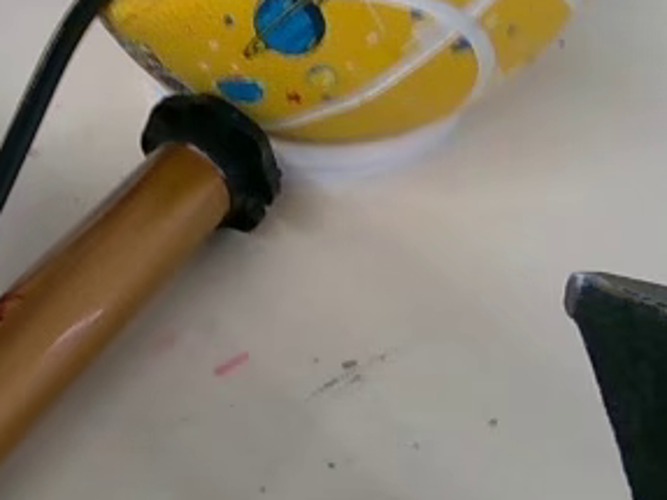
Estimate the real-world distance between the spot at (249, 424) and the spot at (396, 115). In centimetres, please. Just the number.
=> 10.0
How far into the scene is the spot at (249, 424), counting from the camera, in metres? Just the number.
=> 0.238
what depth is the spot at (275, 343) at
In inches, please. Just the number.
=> 10.1
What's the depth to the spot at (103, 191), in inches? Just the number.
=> 11.5
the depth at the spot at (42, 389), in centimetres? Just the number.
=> 20.9
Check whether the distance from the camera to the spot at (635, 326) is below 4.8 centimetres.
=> No.
